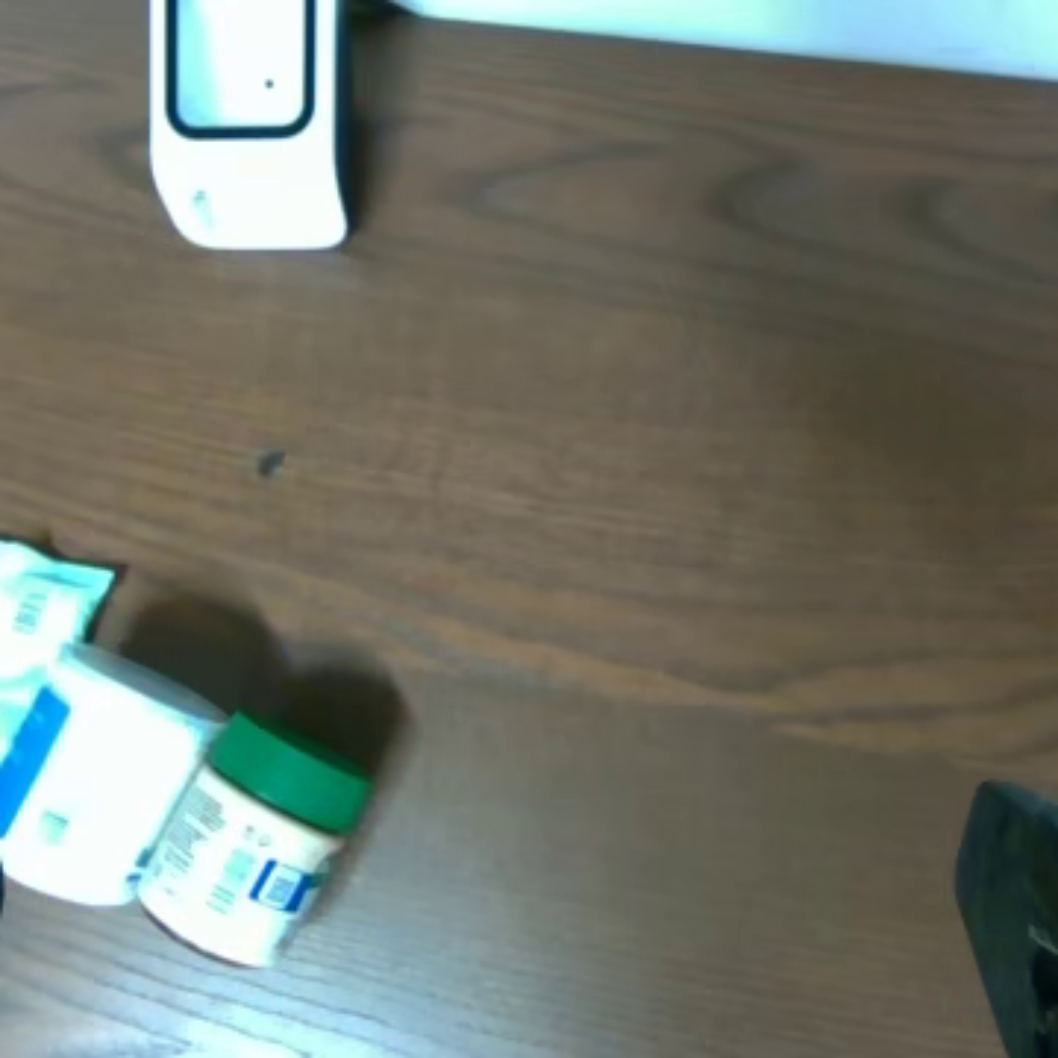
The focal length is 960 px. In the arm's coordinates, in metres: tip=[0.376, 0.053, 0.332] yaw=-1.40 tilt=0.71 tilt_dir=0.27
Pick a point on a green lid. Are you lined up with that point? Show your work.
Green lid: pixel (283, 768)
Spot straight below the gripper: (531, 818)
Offset right in the image ≈ -0.096 m
Offset up in the image ≈ 0.019 m
Image right, in the arm's axes = (cos(yaw), sin(yaw)) = (cos(-1.40), sin(-1.40)) = (0.170, -0.985)
Image up, in the arm's axes = (-sin(yaw), cos(yaw)) = (0.985, 0.170)
Move = offset right × image right + offset up × image up = -0.096 × (0.170, -0.985) + 0.019 × (0.985, 0.170) = (0.002, 0.098) m
Goal = tip + move = (0.376, 0.053) + (0.002, 0.098) = (0.378, 0.151) m
Length of the move = √(0.002² + 0.098²) = 0.098 m
Lined up (within 0.02 m)? 0.098 ≥ 0.02, so no
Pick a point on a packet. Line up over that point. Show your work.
Packet: pixel (16, 598)
Spot straight below the gripper: (531, 818)
Offset right in the image ≈ -0.238 m
Offset up in the image ≈ 0.097 m
Image right, in the arm's axes = (cos(yaw), sin(yaw)) = (cos(-1.40), sin(-1.40)) = (0.170, -0.985)
Image up, in the arm's axes = (-sin(yaw), cos(yaw)) = (0.985, 0.170)
Move = offset right × image right + offset up × image up = -0.238 × (0.170, -0.985) + 0.097 × (0.985, 0.170) = (0.055, 0.251) m
Goal = tip + move = (0.376, 0.053) + (0.055, 0.251) = (0.431, 0.304) m
Length of the move = √(0.055² + 0.251²) = 0.257 m
Lined up already (within 0.02 m)? 0.257 ≥ 0.02, so no
